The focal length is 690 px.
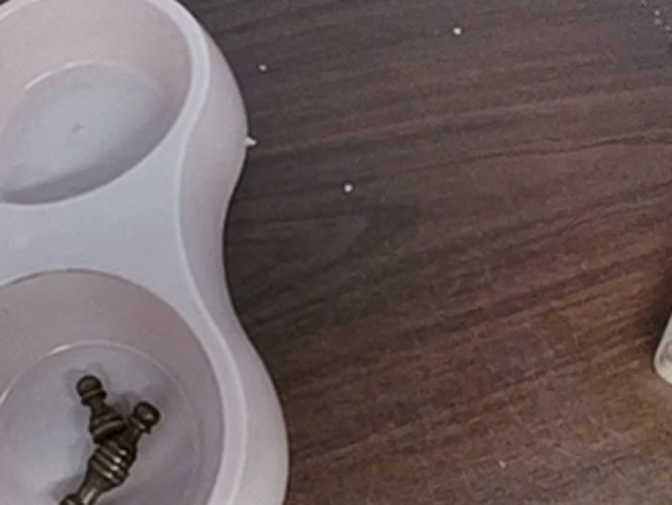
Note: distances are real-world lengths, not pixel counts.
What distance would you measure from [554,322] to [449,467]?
0.083 m

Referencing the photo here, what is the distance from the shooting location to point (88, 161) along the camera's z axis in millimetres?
311

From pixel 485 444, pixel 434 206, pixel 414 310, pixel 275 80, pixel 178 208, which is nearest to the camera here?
pixel 178 208

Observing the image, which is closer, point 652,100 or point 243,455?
point 243,455

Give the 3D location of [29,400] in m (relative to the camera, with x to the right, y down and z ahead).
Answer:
(-0.130, 0.062, 0.266)

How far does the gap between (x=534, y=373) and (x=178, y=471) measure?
0.158 metres

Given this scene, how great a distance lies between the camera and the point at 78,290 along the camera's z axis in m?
0.252

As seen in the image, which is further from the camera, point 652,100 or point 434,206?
point 652,100

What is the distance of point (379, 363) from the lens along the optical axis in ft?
0.948

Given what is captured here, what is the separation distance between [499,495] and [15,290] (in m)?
0.213

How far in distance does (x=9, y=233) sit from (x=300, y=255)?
0.127 metres

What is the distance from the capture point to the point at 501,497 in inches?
10.54

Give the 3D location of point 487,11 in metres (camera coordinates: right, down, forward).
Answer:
(0.089, -0.141, 0.379)

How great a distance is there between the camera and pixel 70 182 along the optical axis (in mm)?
306

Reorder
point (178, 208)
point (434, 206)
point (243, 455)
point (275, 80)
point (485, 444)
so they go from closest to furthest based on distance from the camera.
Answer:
point (243, 455)
point (178, 208)
point (485, 444)
point (434, 206)
point (275, 80)

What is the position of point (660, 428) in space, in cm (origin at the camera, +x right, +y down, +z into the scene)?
(15.0, 7.7, 28.3)

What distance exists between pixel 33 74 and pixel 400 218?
200 millimetres

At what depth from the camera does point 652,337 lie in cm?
30.2

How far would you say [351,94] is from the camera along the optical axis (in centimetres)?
34.7

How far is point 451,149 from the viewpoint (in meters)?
0.336

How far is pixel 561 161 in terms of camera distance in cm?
33.8

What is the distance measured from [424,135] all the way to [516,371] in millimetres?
125

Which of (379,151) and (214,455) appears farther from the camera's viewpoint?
(379,151)
